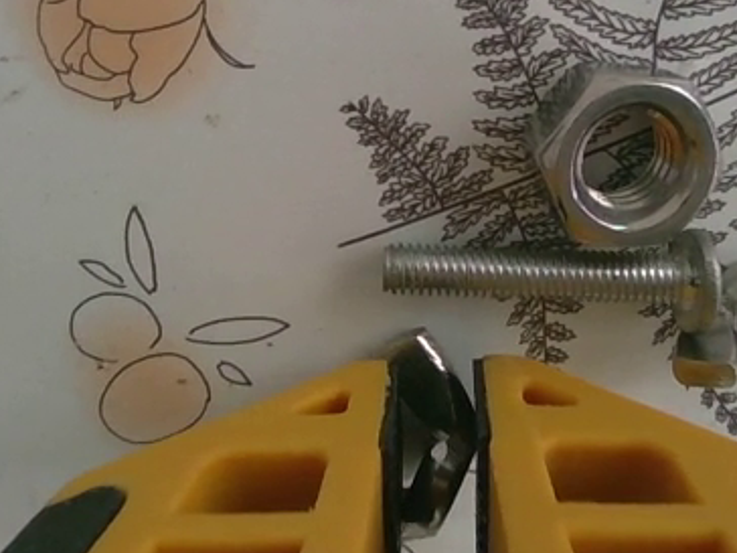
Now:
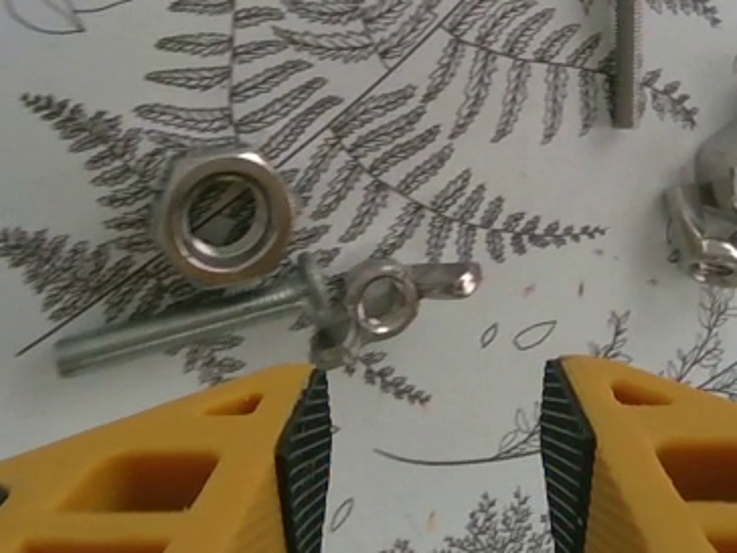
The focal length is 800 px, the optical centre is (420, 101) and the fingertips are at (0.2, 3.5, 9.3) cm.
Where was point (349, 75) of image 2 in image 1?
out of view
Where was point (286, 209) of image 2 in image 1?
[709, 173]
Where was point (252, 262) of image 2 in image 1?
[646, 224]
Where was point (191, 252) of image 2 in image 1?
[577, 189]
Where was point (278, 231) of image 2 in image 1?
[688, 196]
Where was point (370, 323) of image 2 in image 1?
out of view
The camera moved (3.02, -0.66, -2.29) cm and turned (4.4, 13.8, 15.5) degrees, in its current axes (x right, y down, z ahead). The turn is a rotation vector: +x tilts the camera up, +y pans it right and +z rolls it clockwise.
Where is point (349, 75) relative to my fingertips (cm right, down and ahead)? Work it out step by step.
Same point in image 1: out of view, so can't triangulate
Estimated depth ≈ 12.4 cm
Right of the camera = (x - centre x) · depth / focal length = (349 - 420) · 12.4 / 800 = -1.1 cm
Down from the camera = (y - centre y) · depth / focal length = (75 - 101) · 12.4 / 800 = -0.4 cm
From the fingertips = (right, down, depth) - fingertips = (-1.1, -0.4, 12.4) - (0.2, 3.5, 9.3) = (-1.3, -3.9, 3.1) cm
Between the fingers? no
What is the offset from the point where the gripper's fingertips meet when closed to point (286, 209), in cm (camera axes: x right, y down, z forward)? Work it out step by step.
Same point in image 1: (709, 173)
Lens distortion: small
Corrected for the turn = (709, 173) rotated by (-4.4, -13.8, -15.5) degrees = (524, 178)
Shift in x = 524 - 286 = 238 px
Pixels from centre = 524 - 420 = 104 px
Depth = (focal length · move right - pixels from centre · move ahead) / shift = (800 · 3.02 - 104 · (-2.29)) / 238 = (2416 - (-238.16)) / 238 = 2654.16 / 238 = 11.2 cm
Right of the camera = (x - centre x) · depth / focal length = (286 - 420) · 11.2 / 800 = -1.9 cm
Down from the camera = (y - centre y) · depth / focal length = (209 - 101) · 11.2 / 800 = 1.5 cm
From the fingertips = (right, down, depth) - fingertips = (-1.9, 1.5, 11.2) - (0.2, 3.5, 9.3) = (-2.1, -2.0, 1.9) cm
Between the fingers? no
